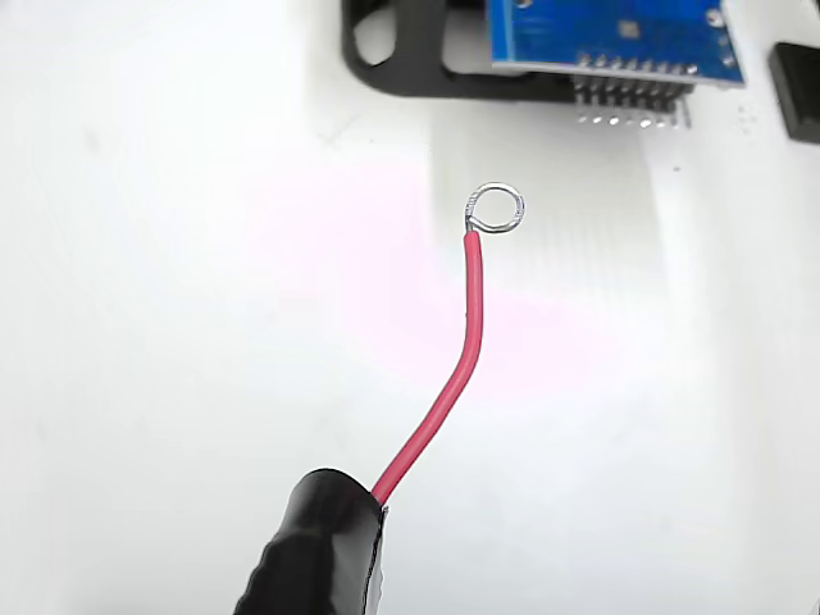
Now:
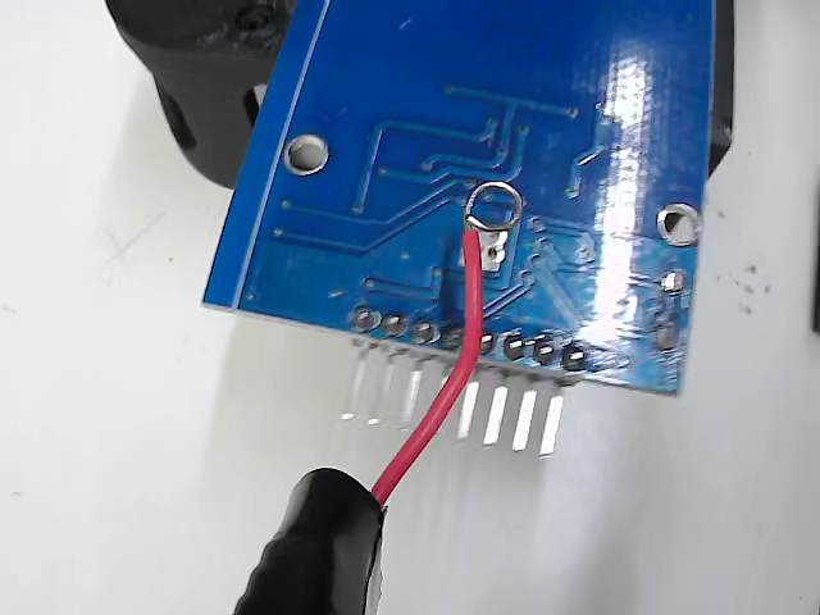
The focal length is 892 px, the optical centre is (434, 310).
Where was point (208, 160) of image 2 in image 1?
[388, 74]
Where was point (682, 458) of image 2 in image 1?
[732, 211]
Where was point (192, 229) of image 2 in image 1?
[379, 124]
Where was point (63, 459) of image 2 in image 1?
[312, 278]
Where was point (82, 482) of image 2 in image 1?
[332, 289]
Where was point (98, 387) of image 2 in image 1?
[331, 226]
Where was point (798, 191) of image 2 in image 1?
[751, 68]
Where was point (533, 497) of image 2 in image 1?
[652, 242]
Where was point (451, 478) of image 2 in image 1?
[598, 237]
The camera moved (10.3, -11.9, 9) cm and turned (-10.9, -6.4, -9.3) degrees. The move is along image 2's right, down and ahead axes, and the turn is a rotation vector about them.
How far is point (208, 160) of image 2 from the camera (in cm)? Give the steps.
In image 1: (388, 74)
Lens distortion: too large to triangulate
Depth by eye ≈ 23.5 cm
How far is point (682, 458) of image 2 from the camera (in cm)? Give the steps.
In image 1: (732, 211)
Lens distortion: too large to triangulate
Depth by eye ≈ 22.4 cm
